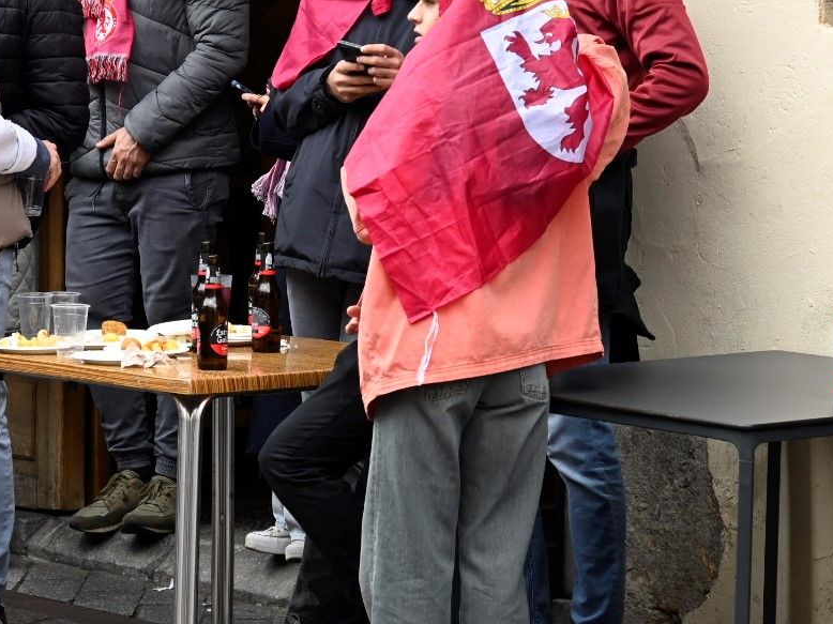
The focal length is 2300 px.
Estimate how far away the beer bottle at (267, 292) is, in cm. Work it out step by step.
Edge pixels: (264, 233), (264, 352)
Physical size ≈ 28.9 cm
Size in pixels = 352 - 233 = 119 px
Depth = focal length × physical size / size in pixels = 2300 × 28.9 / 119 = 558.6 cm
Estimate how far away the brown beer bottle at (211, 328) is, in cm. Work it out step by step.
Edge pixels: (211, 274), (211, 370)
Physical size ≈ 21.7 cm
Size in pixels = 370 - 274 = 96 px
Depth = focal length × physical size / size in pixels = 2300 × 21.7 / 96 = 519.9 cm
